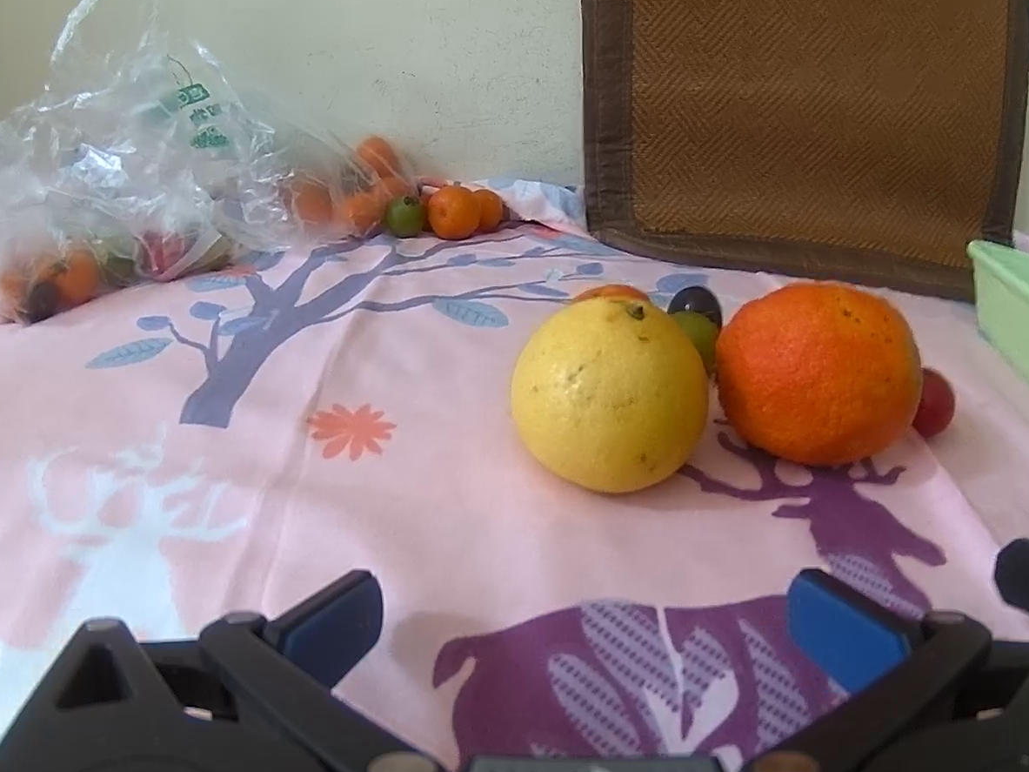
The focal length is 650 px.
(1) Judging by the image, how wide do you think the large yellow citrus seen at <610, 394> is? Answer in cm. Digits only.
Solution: 6.2
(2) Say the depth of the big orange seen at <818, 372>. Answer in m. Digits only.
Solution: 0.197
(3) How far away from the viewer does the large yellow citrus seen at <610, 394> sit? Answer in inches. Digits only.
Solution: 7.3
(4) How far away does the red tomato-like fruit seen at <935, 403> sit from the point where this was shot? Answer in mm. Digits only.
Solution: 246
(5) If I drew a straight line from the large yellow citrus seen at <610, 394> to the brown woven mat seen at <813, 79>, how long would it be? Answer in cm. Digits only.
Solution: 39.9
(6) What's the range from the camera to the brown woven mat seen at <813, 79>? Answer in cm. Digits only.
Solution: 43.5
